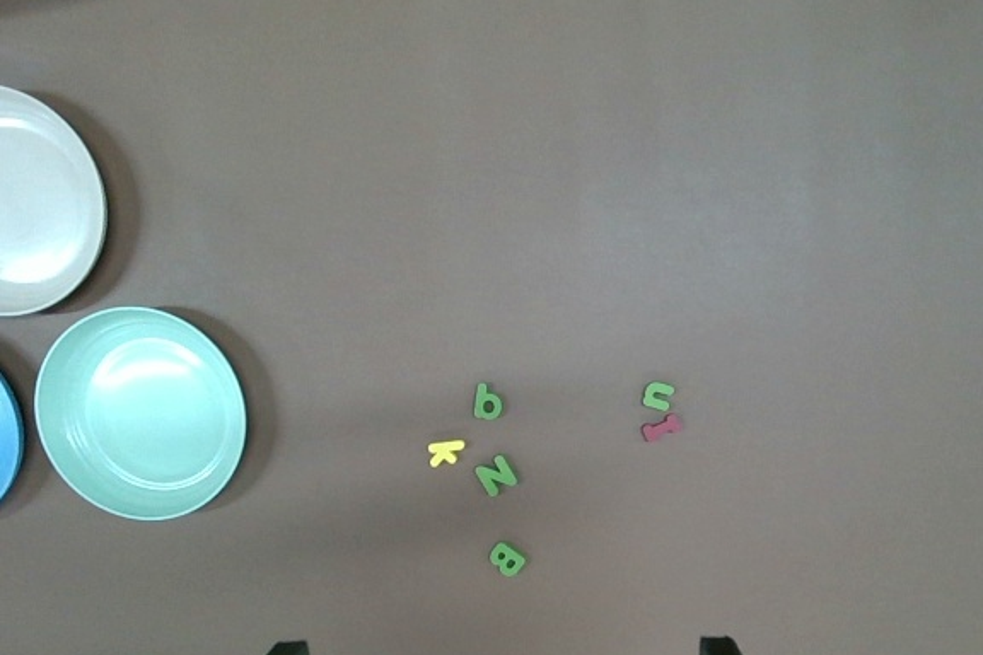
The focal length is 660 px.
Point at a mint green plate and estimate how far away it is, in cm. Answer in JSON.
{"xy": [139, 396], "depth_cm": 61.9}
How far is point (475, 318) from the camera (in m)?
0.60
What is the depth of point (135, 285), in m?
0.61
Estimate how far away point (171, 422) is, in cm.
62.2
